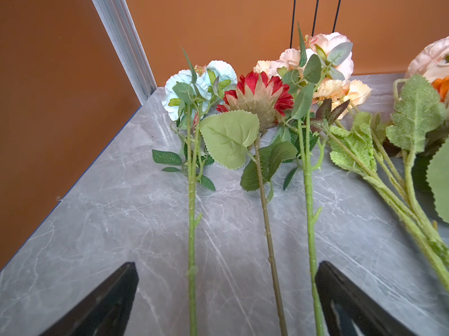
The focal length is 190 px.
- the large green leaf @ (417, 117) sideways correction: right: 178 mm
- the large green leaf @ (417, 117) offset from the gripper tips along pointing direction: 114 mm
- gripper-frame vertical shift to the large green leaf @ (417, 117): up: 46 mm
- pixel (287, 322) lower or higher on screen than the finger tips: lower
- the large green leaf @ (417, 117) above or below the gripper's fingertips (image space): above
